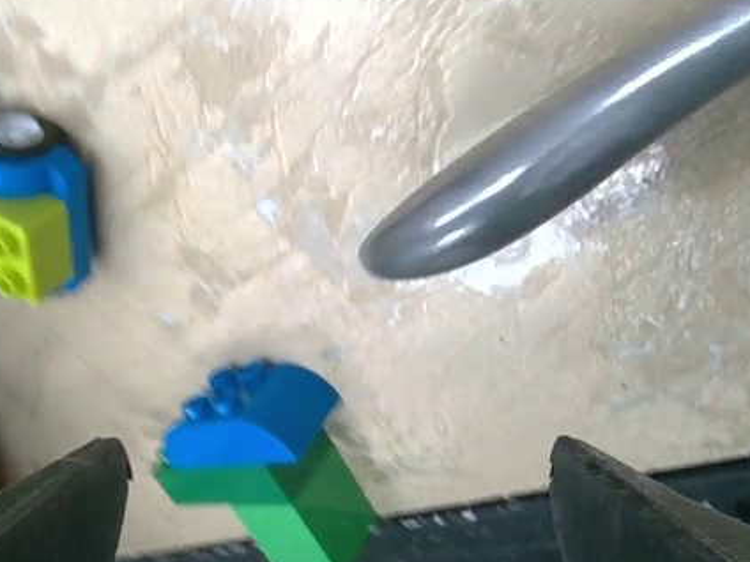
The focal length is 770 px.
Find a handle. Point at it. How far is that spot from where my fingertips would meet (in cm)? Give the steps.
Where the fingertips would meet: at (331, 501), depth ≈ 14.8 cm
Handle: at (568, 142), depth ≈ 13.2 cm
Ahead = object depth − fingertip depth = 13.2 − 14.8 = -1.6 cm
Right of the fingertips ≈ 4.1 cm
Down from the fingertips ≈ -6.5 cm
Distance = √(ahead² + right² + down²) = √((-1.6)² + 4.1² + (-6.5)²) = 7.8 cm
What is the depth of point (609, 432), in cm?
22.2
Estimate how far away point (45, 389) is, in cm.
36.1
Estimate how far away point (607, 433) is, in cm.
22.3
